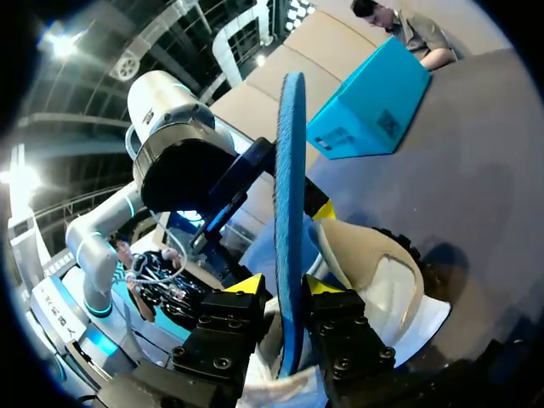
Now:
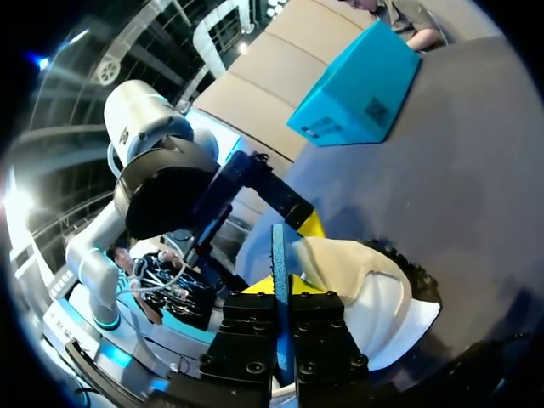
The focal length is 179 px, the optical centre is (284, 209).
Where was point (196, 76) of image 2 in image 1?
[213, 84]
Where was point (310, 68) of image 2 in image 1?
[326, 84]
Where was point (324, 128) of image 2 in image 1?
[337, 139]
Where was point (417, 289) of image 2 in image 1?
[428, 286]
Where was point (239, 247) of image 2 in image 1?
[241, 255]
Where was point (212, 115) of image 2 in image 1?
[226, 122]
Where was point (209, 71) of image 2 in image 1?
[226, 80]
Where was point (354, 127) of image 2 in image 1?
[366, 138]
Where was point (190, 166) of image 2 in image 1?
[214, 144]
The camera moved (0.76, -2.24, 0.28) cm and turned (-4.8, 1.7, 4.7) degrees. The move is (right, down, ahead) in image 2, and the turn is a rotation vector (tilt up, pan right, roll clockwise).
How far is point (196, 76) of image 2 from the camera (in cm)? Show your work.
Same point in image 1: (213, 84)
Lens distortion: too large to triangulate
Estimated depth ≈ 392.0 cm
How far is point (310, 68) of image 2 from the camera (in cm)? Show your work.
Same point in image 1: (326, 84)
Lens distortion: too large to triangulate
Estimated depth ≈ 171.7 cm
